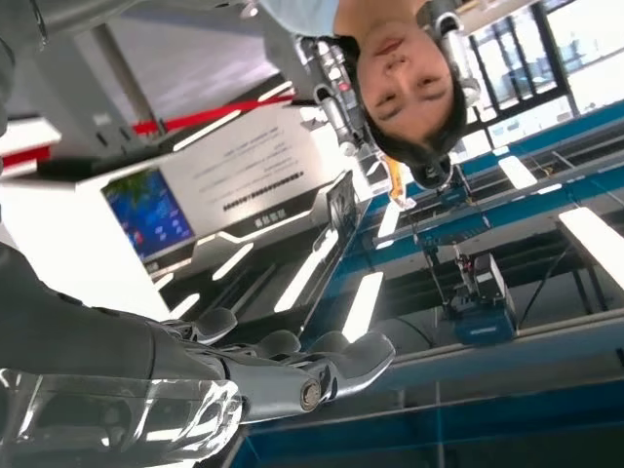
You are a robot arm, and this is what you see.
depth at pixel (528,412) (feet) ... 7.0
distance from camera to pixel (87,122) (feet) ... 3.9
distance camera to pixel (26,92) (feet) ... 3.9
